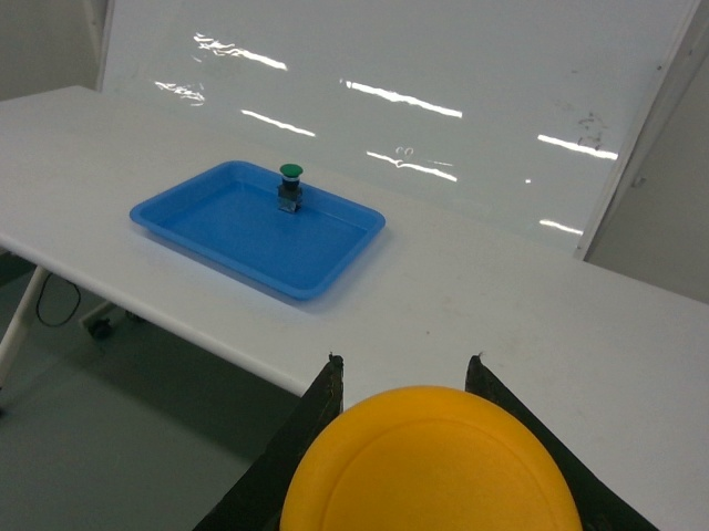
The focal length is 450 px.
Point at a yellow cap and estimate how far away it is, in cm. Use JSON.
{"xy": [417, 458], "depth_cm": 6.6}
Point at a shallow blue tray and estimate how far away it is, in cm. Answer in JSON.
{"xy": [223, 215], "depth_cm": 71.5}
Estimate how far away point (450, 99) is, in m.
0.82
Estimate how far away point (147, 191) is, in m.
0.74
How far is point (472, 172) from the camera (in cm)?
82.8
